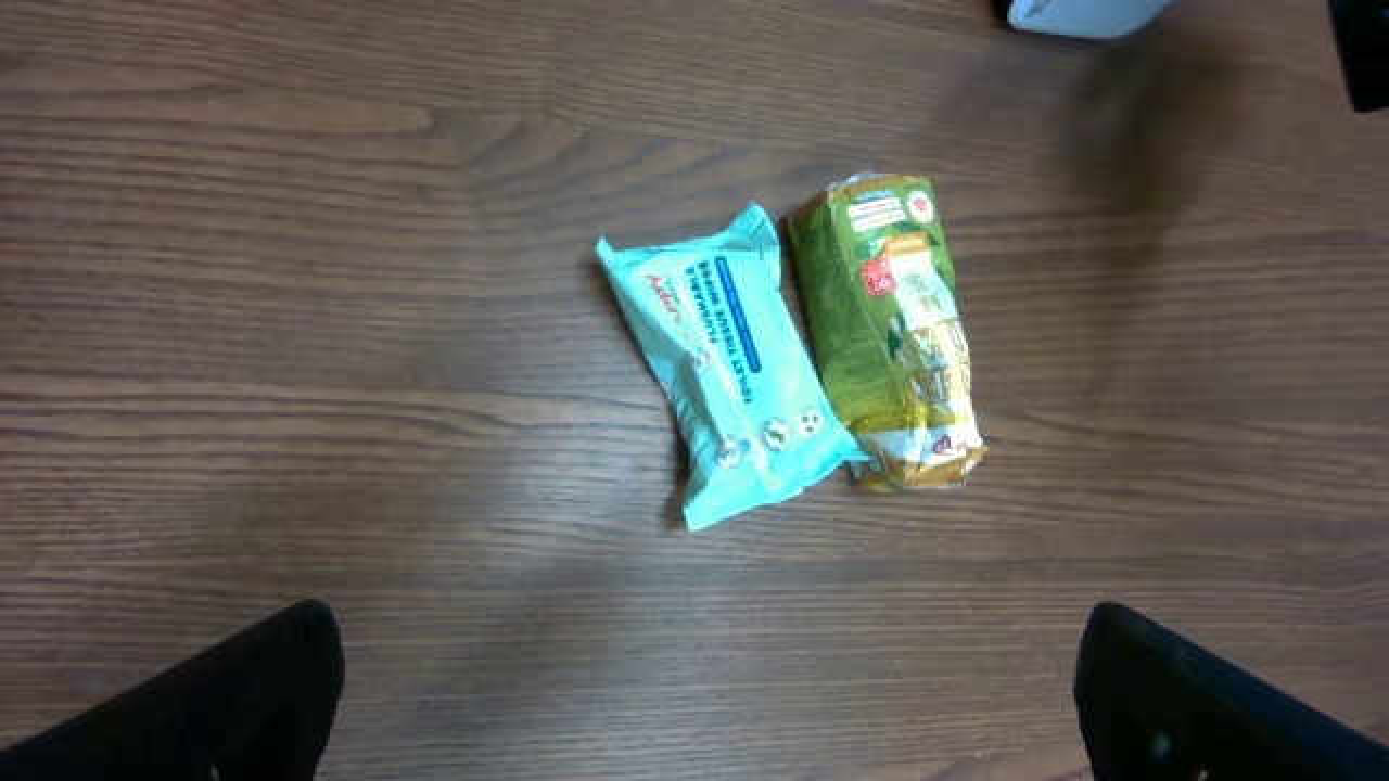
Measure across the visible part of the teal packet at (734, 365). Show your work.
Physical size ≈ 11.3 cm
Endpoints: (693, 240), (779, 499)
Size in the image = √((779 - 693)² + (499 - 240)²) = 273 px
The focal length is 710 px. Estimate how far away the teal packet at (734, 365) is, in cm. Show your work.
Depth = focal length · physical size / size in the image = 710 · 11.3 / 273 = 29.4 cm
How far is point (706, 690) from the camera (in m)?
0.299
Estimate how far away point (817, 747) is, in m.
0.307
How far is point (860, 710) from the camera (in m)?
0.314
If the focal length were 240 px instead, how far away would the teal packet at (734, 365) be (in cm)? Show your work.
Depth = focal length · physical size / size in the image = 240 · 11.3 / 273 = 9.9 cm
